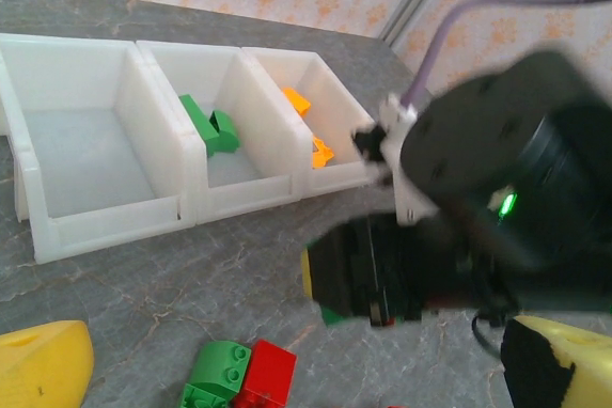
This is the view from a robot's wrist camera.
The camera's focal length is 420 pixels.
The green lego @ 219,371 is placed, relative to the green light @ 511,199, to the left in this shot.
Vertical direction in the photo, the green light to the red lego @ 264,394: down.
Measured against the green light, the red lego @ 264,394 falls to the left in the image.
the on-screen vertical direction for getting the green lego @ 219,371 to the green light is up
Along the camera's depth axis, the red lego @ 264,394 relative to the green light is farther.
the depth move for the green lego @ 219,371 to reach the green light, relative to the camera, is closer
